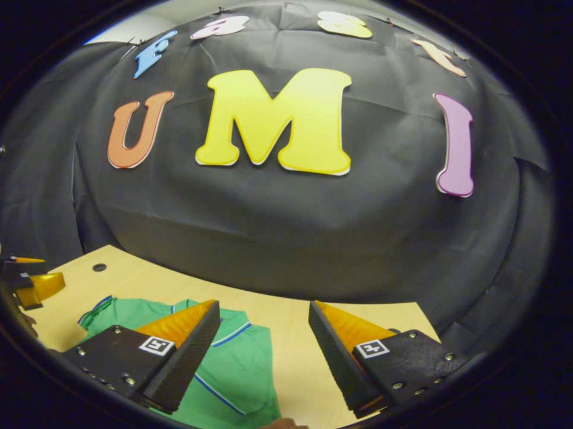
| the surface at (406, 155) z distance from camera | 34.6 cm |
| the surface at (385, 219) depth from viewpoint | 38.0 cm |
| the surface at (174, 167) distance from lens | 42.1 cm |
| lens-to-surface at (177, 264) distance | 48.1 cm |
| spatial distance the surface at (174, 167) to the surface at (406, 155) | 55.7 cm |
